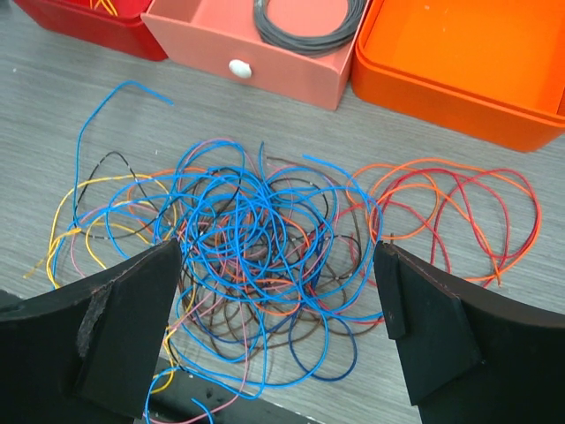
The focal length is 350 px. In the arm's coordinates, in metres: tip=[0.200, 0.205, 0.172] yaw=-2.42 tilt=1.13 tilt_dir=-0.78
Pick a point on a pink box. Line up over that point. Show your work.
Pink box: at (205, 34)
Spot straight below the gripper: (304, 276)
Offset right in the picture ≈ -0.078 m
Offset up in the picture ≈ 0.196 m
Picture right, in the arm's axes = (cos(yaw), sin(yaw)) = (cos(-2.42), sin(-2.42)) = (-0.751, -0.661)
Picture up, in the arm's axes = (-sin(yaw), cos(yaw)) = (0.661, -0.751)
Move = offset right × picture right + offset up × picture up = -0.078 × (-0.751, -0.661) + 0.196 × (0.661, -0.751) = (0.188, -0.096) m
Target = tip + move = (0.200, 0.205) + (0.188, -0.096) = (0.388, 0.109) m
Distance to move = √(0.188² + (-0.096)²) = 0.211 m
Lined up already (within 0.02 m)? 0.211 ≥ 0.02, so no
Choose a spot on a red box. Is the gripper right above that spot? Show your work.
Red box: at (122, 33)
Spot straight below the gripper: (304, 276)
Offset right in the picture ≈ -0.170 m
Offset up in the picture ≈ 0.225 m
Picture right, in the arm's axes = (cos(yaw), sin(yaw)) = (cos(-2.42), sin(-2.42)) = (-0.751, -0.661)
Picture up, in the arm's axes = (-sin(yaw), cos(yaw)) = (0.661, -0.751)
Move = offset right × picture right + offset up × picture up = -0.170 × (-0.751, -0.661) + 0.225 × (0.661, -0.751) = (0.276, -0.057) m
Target = tip + move = (0.200, 0.205) + (0.276, -0.057) = (0.476, 0.148) m
Distance to move = √(0.276² + (-0.057)²) = 0.282 m
Lined up (within 0.02 m)? 0.282 ≥ 0.02, so no
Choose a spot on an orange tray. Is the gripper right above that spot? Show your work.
Orange tray: at (475, 68)
Spot straight below the gripper: (304, 276)
Offset right in the picture ≈ 0.161 m
Offset up in the picture ≈ 0.192 m
Picture right, in the arm's axes = (cos(yaw), sin(yaw)) = (cos(-2.42), sin(-2.42)) = (-0.751, -0.661)
Picture up, in the arm's axes = (-sin(yaw), cos(yaw)) = (0.661, -0.751)
Move = offset right × picture right + offset up × picture up = 0.161 × (-0.751, -0.661) + 0.192 × (0.661, -0.751) = (0.006, -0.251) m
Target = tip + move = (0.200, 0.205) + (0.006, -0.251) = (0.206, -0.046) m
Distance to move = √(0.006² + (-0.251)²) = 0.251 m
Lined up (within 0.02 m)? 0.251 ≥ 0.02, so no
